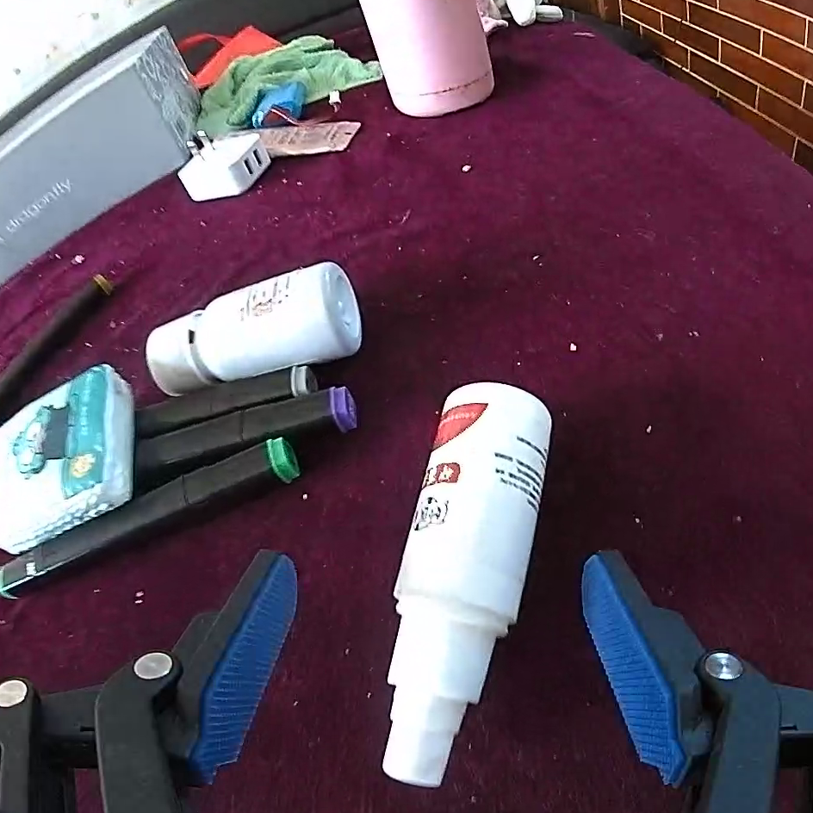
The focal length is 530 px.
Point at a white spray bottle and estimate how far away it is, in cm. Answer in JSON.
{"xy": [475, 568], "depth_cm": 10.9}
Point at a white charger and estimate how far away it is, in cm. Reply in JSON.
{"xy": [226, 168], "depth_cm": 26.4}
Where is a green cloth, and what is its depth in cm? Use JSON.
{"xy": [282, 73], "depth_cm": 35.4}
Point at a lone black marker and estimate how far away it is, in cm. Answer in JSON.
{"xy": [27, 370], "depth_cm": 23.3}
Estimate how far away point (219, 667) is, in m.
0.07
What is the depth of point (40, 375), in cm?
23.8
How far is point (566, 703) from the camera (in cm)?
11.3
